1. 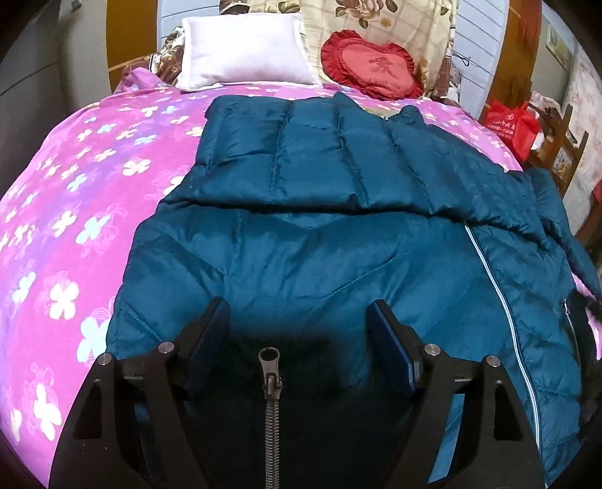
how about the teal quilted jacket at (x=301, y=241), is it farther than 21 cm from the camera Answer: nope
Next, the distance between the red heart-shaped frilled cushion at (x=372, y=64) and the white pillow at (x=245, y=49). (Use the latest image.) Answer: I'd say 51.7 cm.
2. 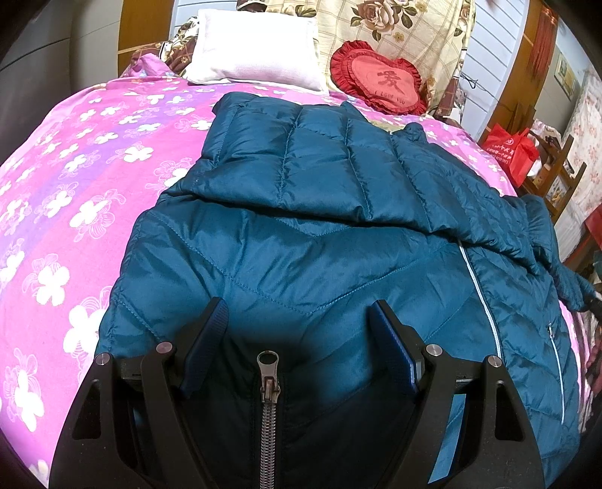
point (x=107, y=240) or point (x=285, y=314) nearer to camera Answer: That would be point (x=285, y=314).
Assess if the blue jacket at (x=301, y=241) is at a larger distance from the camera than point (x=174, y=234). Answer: yep
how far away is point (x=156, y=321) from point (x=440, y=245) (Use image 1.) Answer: Straight line: 18.5 cm.
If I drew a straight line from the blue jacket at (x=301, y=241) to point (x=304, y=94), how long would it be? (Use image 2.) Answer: ~53.2 cm
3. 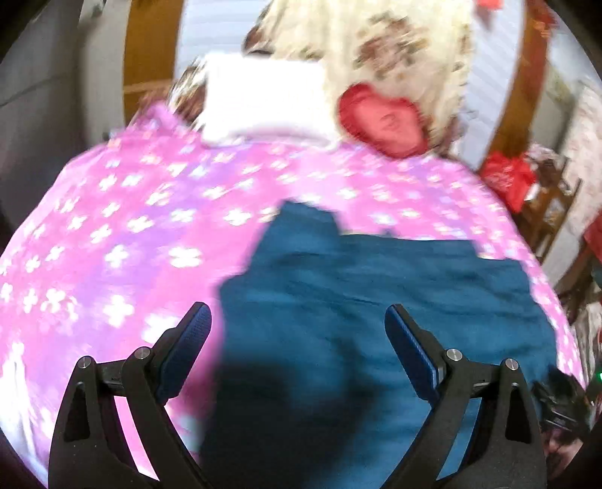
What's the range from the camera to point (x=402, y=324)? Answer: Approximately 8.8 cm.
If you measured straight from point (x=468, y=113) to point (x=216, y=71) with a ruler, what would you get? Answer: They're about 123.8 cm apart.
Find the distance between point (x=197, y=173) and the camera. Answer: Estimated at 43.5 cm.
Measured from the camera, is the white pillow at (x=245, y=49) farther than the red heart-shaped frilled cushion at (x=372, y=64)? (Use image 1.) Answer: nope
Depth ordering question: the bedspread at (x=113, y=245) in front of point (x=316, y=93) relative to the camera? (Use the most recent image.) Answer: yep
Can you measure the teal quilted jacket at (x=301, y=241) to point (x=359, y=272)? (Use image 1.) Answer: approx 4.0 cm
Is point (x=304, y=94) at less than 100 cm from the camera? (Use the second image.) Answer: yep
